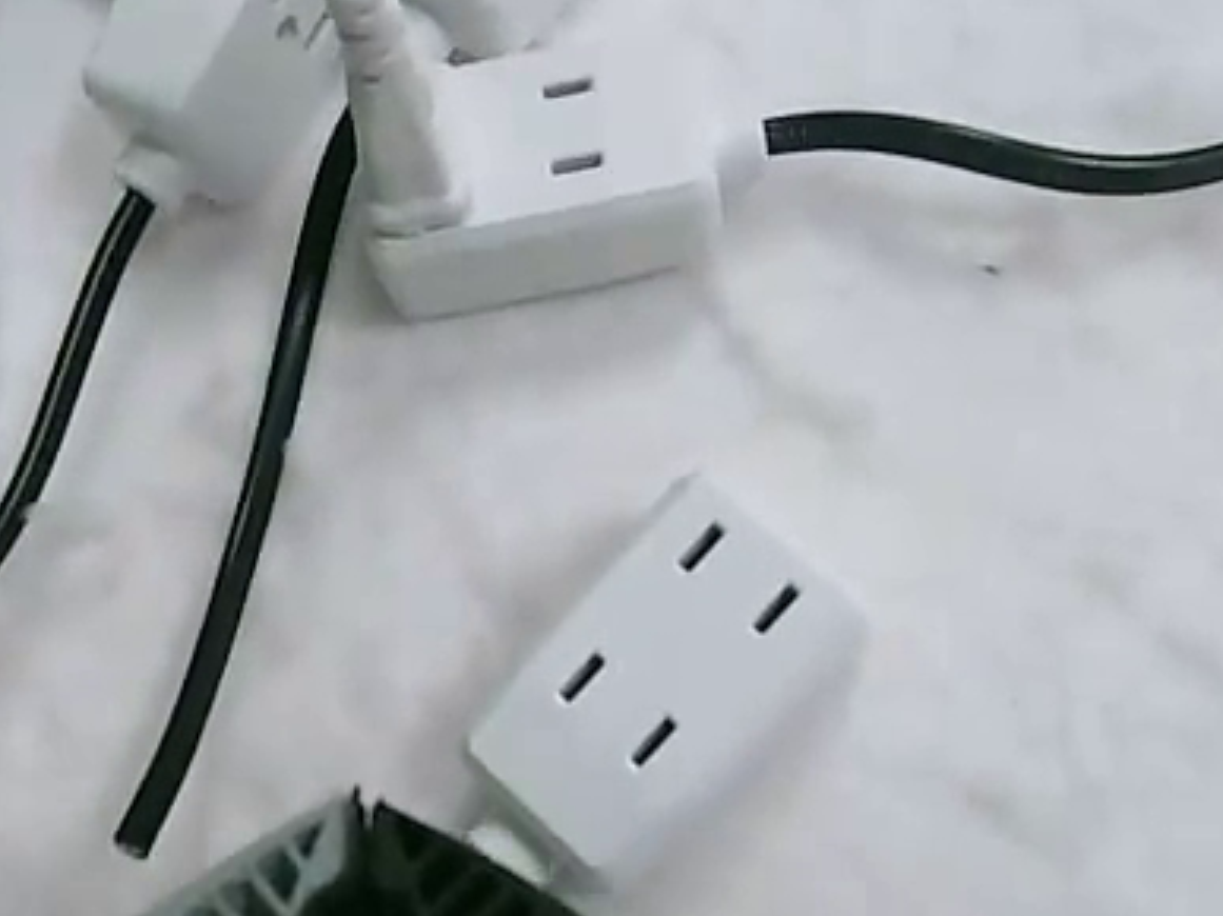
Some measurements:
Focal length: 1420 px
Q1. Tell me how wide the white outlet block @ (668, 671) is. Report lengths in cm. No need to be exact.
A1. 3

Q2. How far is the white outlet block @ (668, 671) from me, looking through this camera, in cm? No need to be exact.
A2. 17

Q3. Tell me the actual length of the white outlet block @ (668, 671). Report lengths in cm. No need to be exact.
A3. 5

